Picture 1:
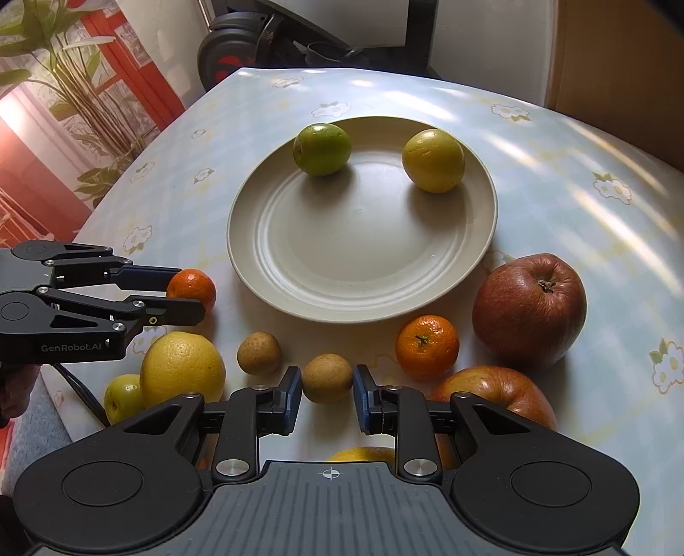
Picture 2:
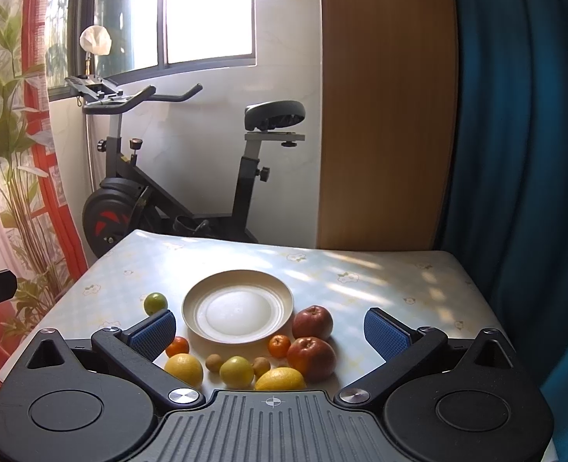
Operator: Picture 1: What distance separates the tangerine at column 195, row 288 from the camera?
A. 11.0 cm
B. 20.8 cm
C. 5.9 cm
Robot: B
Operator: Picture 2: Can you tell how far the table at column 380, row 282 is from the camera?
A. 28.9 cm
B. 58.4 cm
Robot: B
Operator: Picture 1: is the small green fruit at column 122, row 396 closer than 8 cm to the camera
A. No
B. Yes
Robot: A
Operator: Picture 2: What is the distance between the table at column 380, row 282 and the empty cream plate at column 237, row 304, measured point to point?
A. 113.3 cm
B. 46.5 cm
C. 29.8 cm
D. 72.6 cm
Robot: C
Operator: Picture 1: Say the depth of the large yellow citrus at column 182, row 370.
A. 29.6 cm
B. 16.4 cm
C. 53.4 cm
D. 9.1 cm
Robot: B
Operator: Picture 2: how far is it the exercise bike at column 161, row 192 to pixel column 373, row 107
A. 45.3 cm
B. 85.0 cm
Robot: B
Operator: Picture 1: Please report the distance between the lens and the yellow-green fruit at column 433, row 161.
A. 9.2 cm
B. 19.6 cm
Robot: B
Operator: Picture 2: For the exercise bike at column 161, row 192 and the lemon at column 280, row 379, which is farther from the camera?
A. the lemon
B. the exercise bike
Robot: B
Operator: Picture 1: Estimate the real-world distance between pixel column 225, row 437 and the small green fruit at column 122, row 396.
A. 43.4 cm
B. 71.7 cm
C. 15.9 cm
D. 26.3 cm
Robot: C
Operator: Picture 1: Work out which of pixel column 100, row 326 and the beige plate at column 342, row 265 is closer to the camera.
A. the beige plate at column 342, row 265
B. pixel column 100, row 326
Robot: B
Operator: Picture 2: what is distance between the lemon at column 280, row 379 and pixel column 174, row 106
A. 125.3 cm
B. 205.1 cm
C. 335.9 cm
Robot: A
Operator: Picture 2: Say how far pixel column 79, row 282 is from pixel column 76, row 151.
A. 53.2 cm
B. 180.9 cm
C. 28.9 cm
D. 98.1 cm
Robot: D
